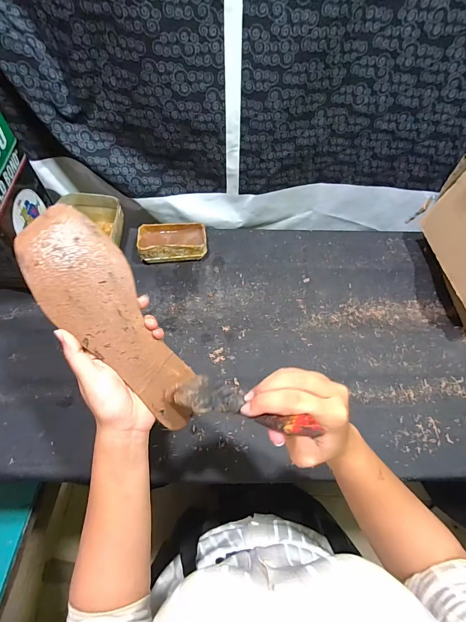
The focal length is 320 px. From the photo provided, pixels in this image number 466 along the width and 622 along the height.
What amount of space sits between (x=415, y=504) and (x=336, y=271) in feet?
1.352

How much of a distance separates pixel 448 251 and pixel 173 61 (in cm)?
57.6

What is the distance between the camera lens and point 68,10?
515 millimetres

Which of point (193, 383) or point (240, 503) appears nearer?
point (193, 383)

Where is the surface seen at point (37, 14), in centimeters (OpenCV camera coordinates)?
(-33.3, -50.5, 54.6)

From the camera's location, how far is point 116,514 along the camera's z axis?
307 mm

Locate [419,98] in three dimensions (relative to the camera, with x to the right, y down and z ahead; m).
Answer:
(0.375, -0.426, 0.645)

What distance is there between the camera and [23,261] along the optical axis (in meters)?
0.295

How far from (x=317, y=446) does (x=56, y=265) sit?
0.280 metres

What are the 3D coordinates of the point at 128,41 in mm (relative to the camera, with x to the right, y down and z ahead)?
(-173, -448, 532)

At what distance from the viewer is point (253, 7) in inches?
20.07

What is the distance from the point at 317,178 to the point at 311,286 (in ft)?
1.177

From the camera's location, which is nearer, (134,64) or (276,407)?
(276,407)

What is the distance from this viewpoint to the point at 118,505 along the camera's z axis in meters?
0.307

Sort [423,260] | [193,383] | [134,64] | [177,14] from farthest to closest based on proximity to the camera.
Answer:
[423,260] > [134,64] > [177,14] > [193,383]

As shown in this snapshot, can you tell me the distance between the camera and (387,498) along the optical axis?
302mm

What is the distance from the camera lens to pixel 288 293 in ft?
2.017

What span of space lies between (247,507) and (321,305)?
2.926ft

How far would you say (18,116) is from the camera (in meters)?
0.670

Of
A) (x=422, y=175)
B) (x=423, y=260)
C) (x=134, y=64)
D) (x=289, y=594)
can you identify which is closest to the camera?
(x=289, y=594)

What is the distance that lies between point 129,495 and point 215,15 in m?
0.686

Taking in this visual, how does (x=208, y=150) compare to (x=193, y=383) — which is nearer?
(x=193, y=383)

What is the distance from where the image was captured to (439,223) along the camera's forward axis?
0.570 metres
